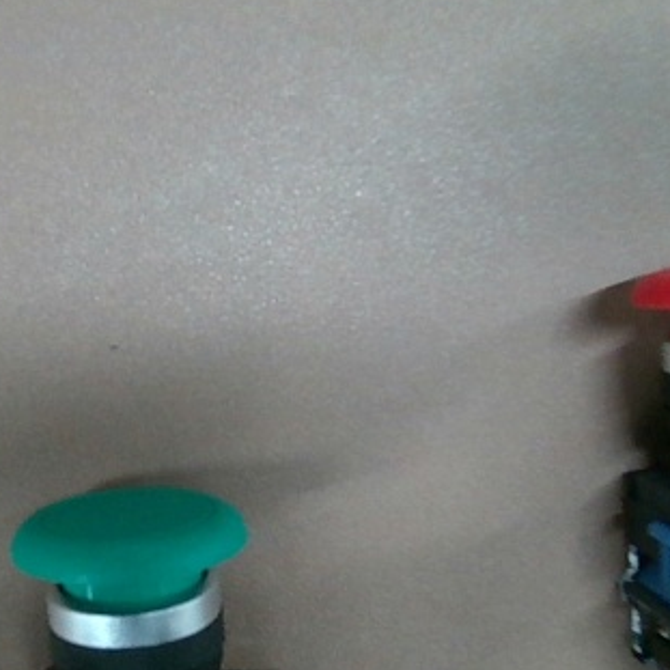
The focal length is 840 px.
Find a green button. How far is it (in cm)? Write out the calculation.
Pixel: (130, 550)
Edges: (11, 550), (240, 550)
Apparent size = 240 - 11 = 229 px
Real size: about 3.5 cm
Depth = focal length * real size / apparent size = 840 * 3.5 / 229 = 12.8 cm
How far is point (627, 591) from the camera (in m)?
0.156
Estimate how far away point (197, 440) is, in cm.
14.9
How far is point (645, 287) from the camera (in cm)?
14.0
